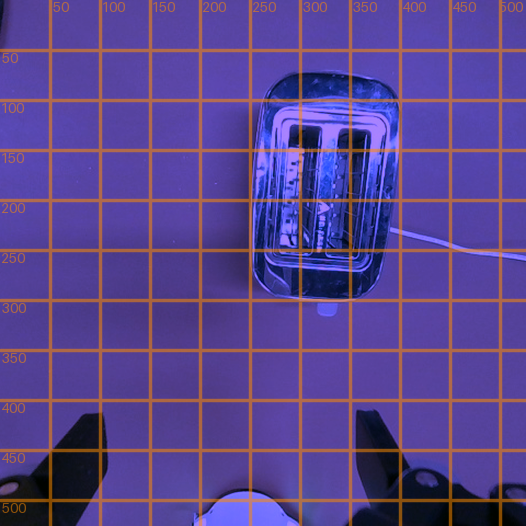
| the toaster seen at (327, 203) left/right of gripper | Right |
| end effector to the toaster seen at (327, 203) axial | 31.4 centimetres |
